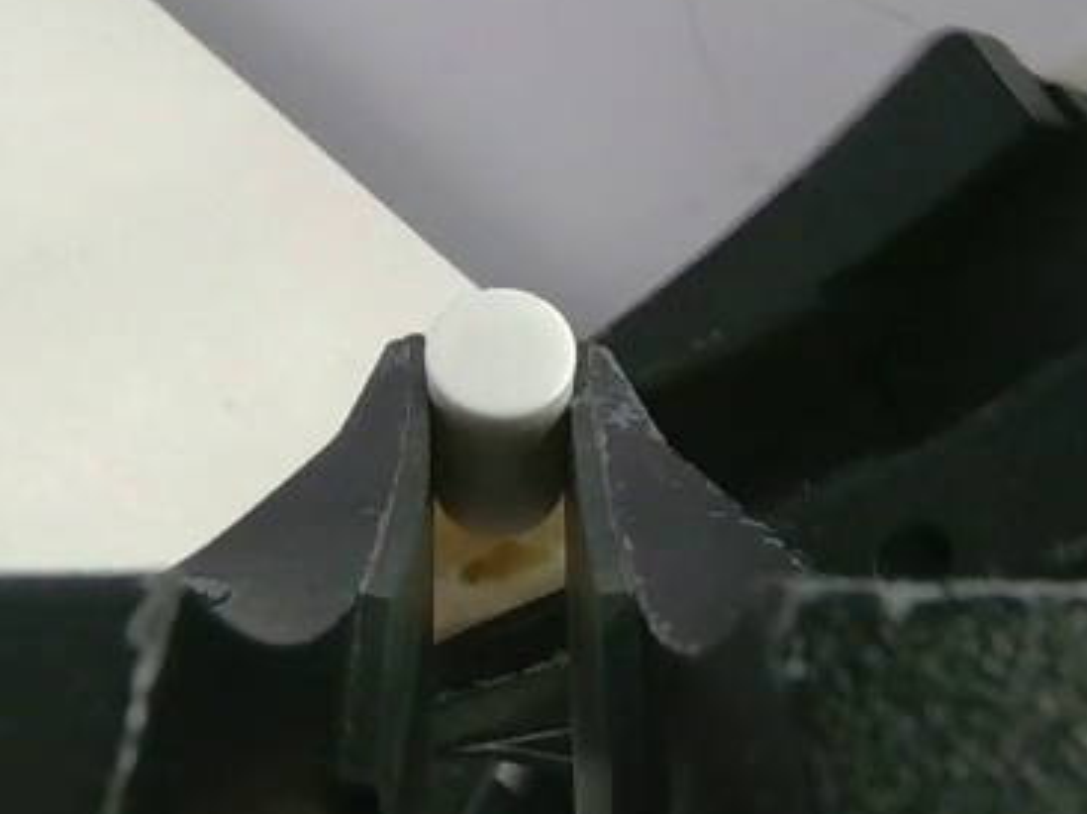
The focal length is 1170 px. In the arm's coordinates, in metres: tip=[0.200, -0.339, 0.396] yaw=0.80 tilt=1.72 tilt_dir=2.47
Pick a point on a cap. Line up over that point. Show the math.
Cap: at (503, 399)
Spot straight below the gripper: below the picture
Offset right in the picture ≈ -0.012 m
Offset up in the picture ≈ -0.025 m, after correcting for the viewing angle (in raw pixels, the point is above the landing spot)
Picture right, in the arm's axes = (cos(yaw), sin(yaw)) = (cos(0.80), sin(0.80)) = (0.697, 0.717)
Picture up, in the arm's axes = (-sin(yaw), cos(yaw)) = (-0.717, 0.697)
Move = offset right × picture right + offset up × picture up = -0.012 × (0.697, 0.717) + (-0.025) × (-0.717, 0.697) = (0.010, -0.026) m
Target = tip + move = (0.200, -0.339) + (0.010, -0.026) = (0.210, -0.365) m
Length of the move = √(0.010² + (-0.026)²) = 0.028 m
Lined up to begin with (within 0.02 m)? 0.028 ≥ 0.02, so no
